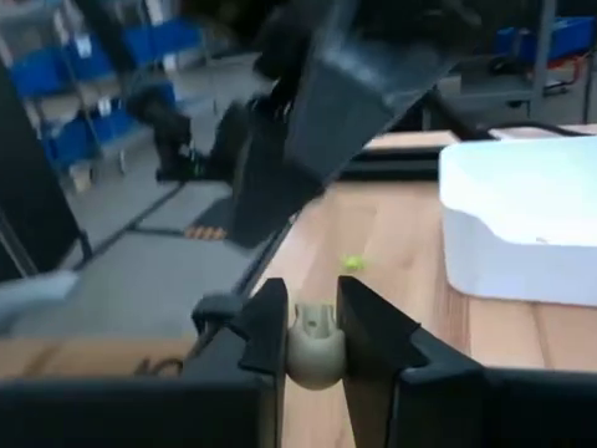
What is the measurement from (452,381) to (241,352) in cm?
3.1

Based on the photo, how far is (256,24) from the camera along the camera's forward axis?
17.3 centimetres

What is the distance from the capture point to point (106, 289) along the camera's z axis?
188.4 cm

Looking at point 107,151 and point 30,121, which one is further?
point 107,151

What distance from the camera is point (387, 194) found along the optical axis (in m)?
0.508

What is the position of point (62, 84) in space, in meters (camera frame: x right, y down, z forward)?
(-1.809, -1.074, 2.931)

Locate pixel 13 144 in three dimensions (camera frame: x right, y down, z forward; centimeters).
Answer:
(-138.9, -38.4, 183.7)

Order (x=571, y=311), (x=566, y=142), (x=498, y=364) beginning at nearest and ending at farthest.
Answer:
(x=498, y=364)
(x=571, y=311)
(x=566, y=142)

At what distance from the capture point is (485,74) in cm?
247.6

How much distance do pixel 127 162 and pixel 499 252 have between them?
3.670m

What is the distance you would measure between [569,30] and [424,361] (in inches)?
101.09

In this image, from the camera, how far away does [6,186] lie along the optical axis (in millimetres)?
1763

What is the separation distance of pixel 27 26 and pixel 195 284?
95.33 inches

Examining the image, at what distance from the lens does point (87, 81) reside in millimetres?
3080

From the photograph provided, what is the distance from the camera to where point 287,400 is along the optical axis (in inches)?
10.64

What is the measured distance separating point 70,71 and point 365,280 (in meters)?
3.374

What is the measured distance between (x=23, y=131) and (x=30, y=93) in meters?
1.095

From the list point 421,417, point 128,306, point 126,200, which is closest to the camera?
point 421,417

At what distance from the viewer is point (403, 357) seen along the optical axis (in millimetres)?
65

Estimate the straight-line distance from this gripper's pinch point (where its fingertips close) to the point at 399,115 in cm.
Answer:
6.1

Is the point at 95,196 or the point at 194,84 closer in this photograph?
the point at 95,196

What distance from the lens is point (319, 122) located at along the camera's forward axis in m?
0.116

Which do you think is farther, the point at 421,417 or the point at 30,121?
the point at 30,121

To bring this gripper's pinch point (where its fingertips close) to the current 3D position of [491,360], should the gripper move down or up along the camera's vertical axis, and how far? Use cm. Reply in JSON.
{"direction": "down", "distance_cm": 7.2}

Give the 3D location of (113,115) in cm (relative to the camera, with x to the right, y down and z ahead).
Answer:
(-158.1, -93.0, 331.4)

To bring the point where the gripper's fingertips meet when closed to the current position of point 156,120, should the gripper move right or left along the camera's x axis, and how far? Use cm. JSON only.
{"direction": "left", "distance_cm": 22.1}

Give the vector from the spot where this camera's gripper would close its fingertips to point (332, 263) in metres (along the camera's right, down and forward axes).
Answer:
(0.031, 0.020, 0.290)
